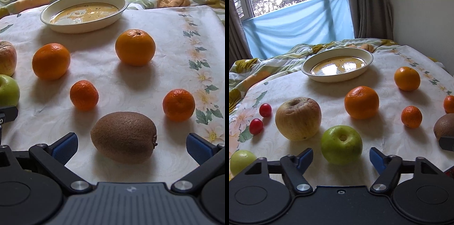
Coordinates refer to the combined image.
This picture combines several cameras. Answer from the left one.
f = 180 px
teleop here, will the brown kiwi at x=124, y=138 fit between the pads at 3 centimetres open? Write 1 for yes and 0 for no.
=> 0
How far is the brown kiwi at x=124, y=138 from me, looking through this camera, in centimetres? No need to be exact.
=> 14 centimetres
